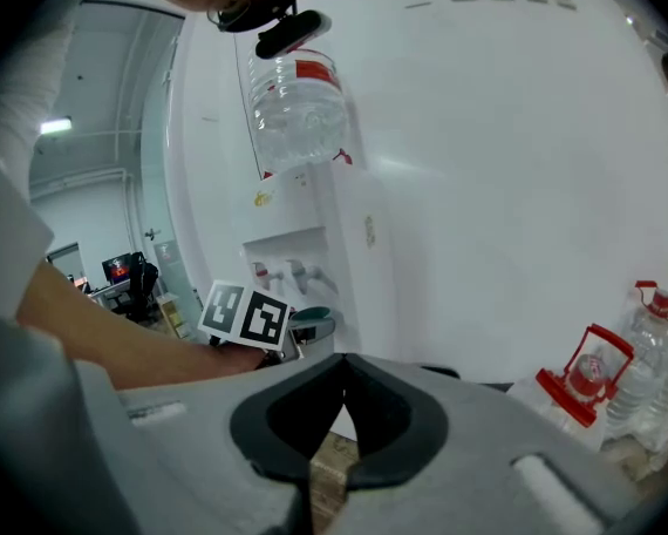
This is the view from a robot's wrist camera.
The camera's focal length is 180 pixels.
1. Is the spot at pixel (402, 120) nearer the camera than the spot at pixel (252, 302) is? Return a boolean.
False
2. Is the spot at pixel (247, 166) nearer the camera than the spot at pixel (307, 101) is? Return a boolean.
False
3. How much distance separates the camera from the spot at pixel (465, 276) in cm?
About 42.2 cm
